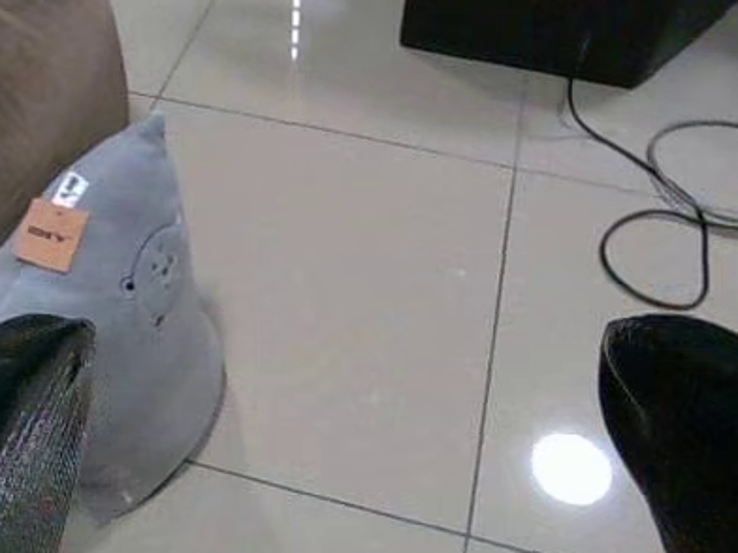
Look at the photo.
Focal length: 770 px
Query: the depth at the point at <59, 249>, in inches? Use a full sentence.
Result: From the lens, the point at <59, 249> is about 20.0in away.
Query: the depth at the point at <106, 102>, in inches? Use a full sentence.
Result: From the lens, the point at <106, 102> is about 28.0in away.
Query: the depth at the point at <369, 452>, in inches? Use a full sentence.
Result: From the lens, the point at <369, 452> is about 32.9in away.
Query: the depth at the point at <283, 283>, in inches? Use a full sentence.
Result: From the lens, the point at <283, 283> is about 37.6in away.
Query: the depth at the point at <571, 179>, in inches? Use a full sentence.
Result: From the lens, the point at <571, 179> is about 43.3in away.
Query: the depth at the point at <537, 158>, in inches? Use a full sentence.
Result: From the lens, the point at <537, 158> is about 44.1in away.
